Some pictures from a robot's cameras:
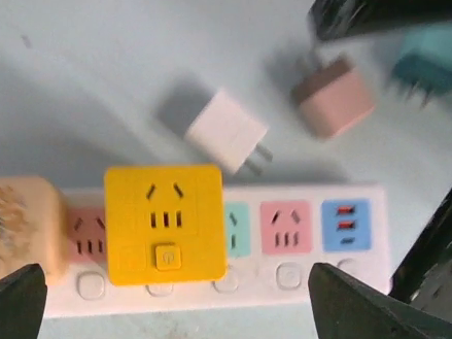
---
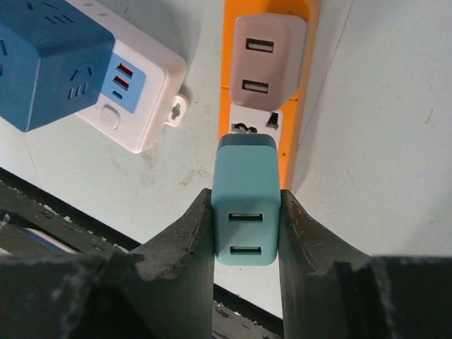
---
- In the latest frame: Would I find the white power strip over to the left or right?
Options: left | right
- left
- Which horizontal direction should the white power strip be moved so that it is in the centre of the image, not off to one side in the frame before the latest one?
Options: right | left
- left
